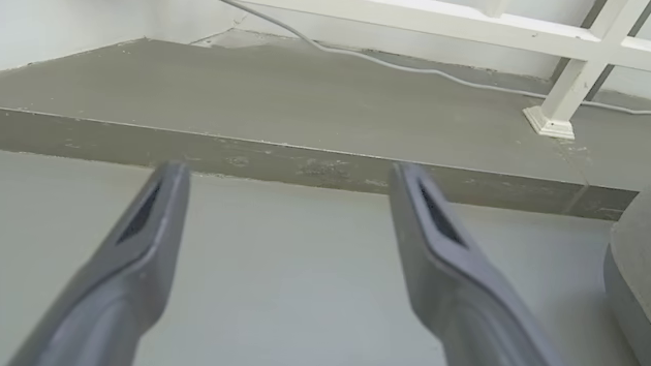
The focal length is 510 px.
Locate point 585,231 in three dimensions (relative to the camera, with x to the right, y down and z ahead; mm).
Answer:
(413, 75, 863)

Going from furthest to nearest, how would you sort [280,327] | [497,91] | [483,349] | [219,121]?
[497,91]
[219,121]
[280,327]
[483,349]

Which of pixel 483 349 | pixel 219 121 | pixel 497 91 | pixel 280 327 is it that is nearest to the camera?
pixel 483 349

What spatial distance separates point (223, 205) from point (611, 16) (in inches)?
25.71

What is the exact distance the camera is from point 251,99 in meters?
0.782

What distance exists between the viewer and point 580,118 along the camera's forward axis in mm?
996

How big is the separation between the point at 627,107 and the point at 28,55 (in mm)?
1113

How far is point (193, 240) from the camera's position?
65.3cm

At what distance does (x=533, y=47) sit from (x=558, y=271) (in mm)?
338

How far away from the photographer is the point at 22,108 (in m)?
0.637

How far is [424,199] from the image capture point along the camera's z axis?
0.325ft

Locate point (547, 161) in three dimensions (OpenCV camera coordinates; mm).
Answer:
(354, -36, 857)

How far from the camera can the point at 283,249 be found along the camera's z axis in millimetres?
683

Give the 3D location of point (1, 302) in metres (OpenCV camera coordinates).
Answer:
(-0.357, 0.133, 0.527)

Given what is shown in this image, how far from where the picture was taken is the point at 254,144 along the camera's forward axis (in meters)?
0.714

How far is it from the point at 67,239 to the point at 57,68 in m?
0.283

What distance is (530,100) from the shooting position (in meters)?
0.996

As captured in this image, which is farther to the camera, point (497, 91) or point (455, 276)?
point (497, 91)

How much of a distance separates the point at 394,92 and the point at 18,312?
663 millimetres

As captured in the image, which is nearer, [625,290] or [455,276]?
[455,276]

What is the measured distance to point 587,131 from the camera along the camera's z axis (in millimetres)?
961

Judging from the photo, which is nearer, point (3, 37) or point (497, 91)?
point (3, 37)

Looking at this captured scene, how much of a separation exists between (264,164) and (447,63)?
1.588 feet
